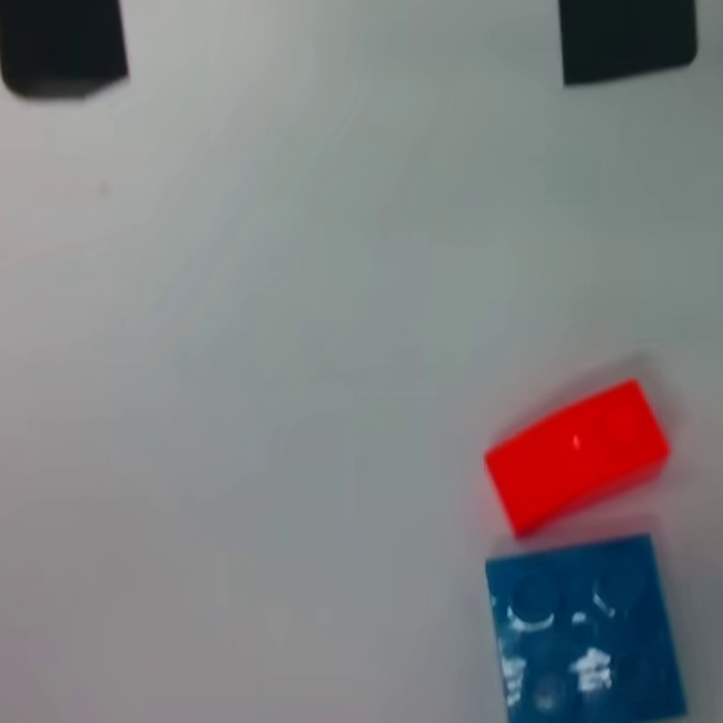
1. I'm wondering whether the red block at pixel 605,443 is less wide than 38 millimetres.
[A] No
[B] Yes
B
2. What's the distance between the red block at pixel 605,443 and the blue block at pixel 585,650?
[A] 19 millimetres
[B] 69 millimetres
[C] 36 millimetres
C
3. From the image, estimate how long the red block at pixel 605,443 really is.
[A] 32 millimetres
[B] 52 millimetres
A
